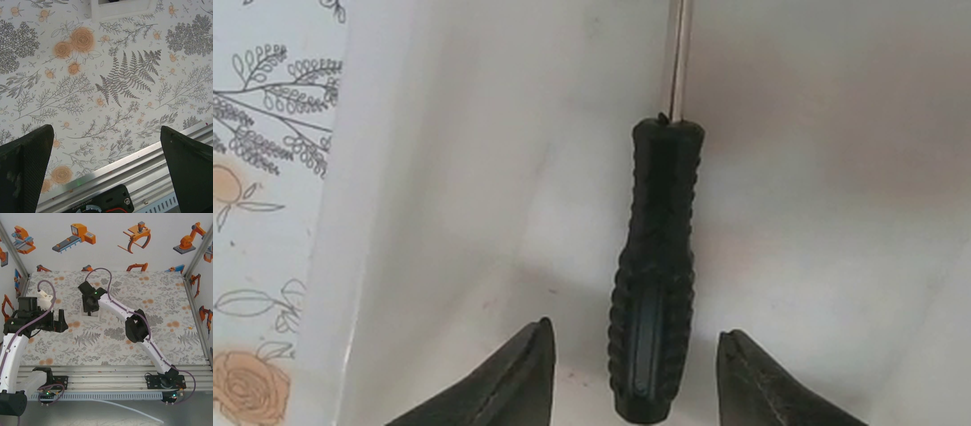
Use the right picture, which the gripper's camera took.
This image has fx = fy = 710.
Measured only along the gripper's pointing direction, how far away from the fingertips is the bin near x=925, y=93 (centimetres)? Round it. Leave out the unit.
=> 4
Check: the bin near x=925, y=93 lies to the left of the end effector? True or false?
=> False
